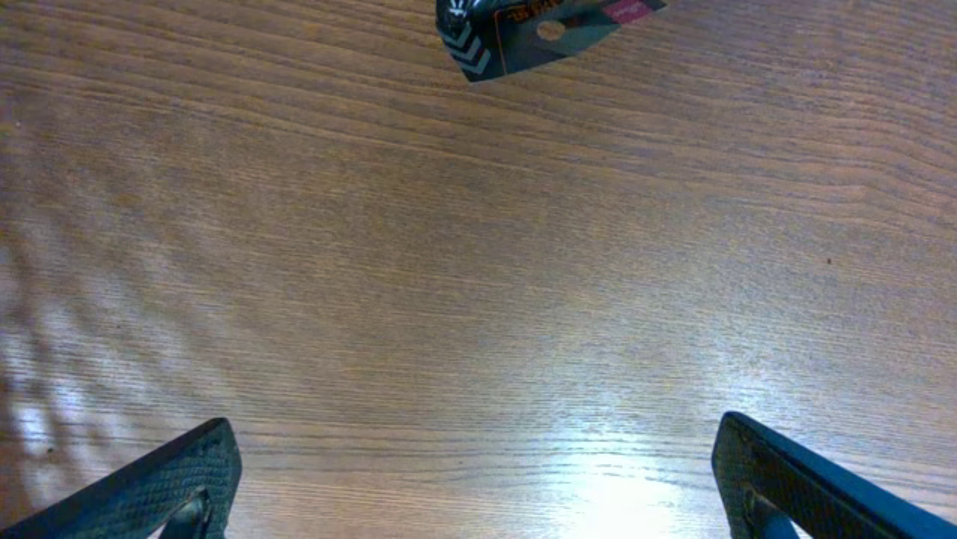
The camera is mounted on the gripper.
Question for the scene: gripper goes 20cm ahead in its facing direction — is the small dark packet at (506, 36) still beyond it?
no
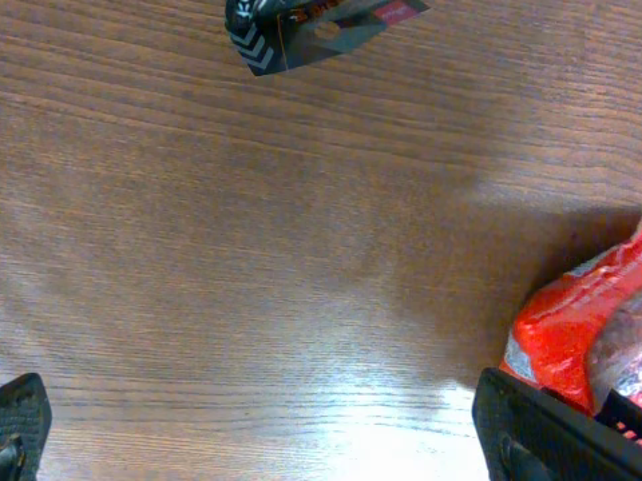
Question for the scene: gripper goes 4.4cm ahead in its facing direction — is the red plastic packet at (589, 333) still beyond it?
yes
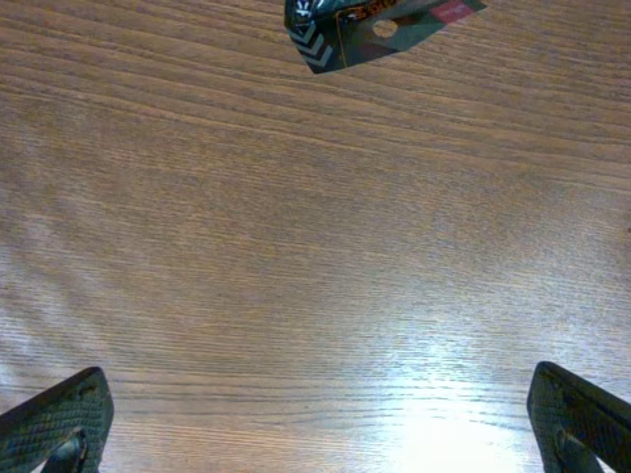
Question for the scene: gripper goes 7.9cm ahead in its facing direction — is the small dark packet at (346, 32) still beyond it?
yes
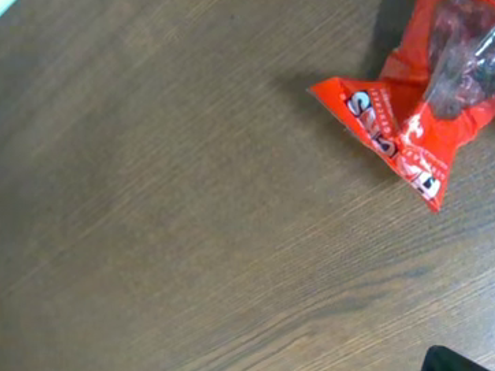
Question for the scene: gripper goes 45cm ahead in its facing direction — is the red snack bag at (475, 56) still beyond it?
no
